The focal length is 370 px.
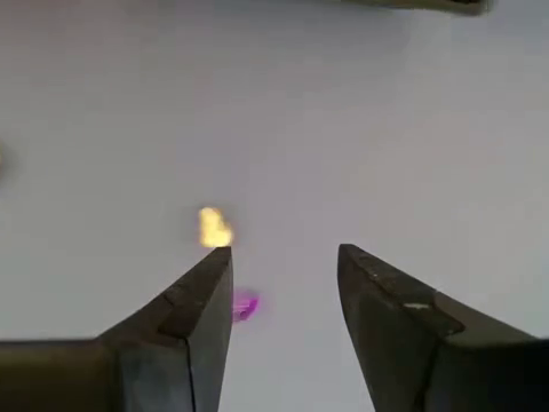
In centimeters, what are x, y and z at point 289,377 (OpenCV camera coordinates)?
(1.0, 11.8, 25.7)

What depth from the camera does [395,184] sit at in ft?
0.793

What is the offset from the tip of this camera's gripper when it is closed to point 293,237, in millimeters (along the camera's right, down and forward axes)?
(8, 1, 122)

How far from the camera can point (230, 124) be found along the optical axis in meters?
0.205

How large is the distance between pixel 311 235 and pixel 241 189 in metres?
0.054

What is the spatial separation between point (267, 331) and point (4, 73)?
0.206 metres

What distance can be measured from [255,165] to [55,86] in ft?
0.364

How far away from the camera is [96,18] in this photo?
0.175m

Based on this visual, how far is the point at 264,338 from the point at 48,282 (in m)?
0.136

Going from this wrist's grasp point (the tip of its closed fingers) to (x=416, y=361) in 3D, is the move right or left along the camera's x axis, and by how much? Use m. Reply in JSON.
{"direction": "right", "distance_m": 0.022}

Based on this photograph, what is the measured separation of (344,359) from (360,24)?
217 mm

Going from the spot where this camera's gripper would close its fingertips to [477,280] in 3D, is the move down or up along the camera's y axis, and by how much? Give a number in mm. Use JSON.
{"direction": "down", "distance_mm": 36}

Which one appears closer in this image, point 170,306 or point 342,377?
point 170,306

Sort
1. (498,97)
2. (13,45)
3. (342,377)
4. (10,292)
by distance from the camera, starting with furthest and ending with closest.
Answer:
(342,377) > (498,97) > (10,292) > (13,45)

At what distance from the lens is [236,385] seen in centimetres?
24.7

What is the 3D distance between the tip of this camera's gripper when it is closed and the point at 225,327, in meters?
0.027

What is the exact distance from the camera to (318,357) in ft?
0.849

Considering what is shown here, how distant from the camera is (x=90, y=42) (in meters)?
0.177

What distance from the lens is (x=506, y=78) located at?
0.800 feet

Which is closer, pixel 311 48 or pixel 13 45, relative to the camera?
pixel 13 45

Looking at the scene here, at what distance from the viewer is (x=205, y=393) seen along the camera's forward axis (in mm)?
71

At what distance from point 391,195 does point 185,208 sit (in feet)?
0.426

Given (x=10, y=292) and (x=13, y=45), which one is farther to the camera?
(x=10, y=292)

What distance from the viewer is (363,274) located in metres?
0.086

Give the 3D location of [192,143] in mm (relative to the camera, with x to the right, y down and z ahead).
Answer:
(-45, -34, 202)

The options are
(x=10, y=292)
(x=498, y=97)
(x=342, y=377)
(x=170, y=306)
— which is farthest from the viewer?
(x=342, y=377)

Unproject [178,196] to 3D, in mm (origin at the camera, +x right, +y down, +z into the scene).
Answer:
(-54, -5, 207)
